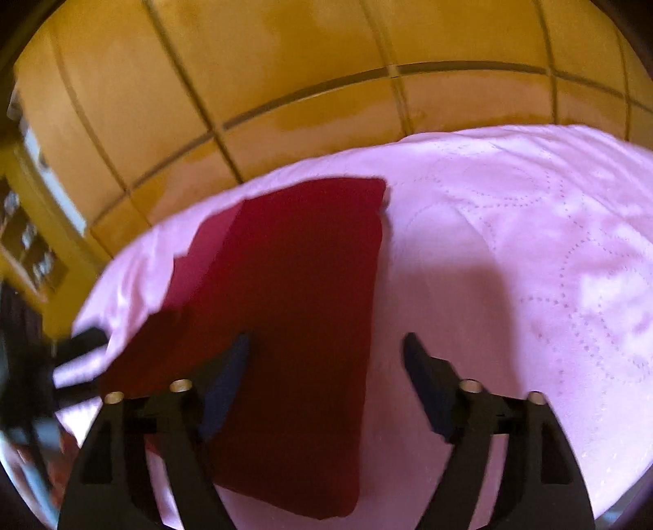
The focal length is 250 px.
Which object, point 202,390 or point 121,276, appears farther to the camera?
point 121,276

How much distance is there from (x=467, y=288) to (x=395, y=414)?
106 mm

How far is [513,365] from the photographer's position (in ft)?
0.393

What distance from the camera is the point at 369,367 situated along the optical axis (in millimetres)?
160

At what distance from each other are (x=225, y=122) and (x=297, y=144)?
0.570ft

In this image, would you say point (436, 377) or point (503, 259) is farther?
point (503, 259)

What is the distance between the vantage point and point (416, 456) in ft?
0.359

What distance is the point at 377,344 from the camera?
16.9 centimetres

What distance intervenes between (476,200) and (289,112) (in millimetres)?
402

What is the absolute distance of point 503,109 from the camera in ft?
1.138

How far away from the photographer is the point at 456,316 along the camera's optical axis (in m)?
0.160

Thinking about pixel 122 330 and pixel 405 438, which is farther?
pixel 122 330

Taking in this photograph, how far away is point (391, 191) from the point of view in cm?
28.8

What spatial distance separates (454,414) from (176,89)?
0.662m

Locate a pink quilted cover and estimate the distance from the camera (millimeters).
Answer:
(530,245), 170 millimeters

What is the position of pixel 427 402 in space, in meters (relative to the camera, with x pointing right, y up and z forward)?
(0.038, -0.048, 0.079)

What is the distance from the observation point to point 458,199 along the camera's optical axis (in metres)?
0.240

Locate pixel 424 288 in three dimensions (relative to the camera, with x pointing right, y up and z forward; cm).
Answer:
(7.6, -1.3, 18.5)
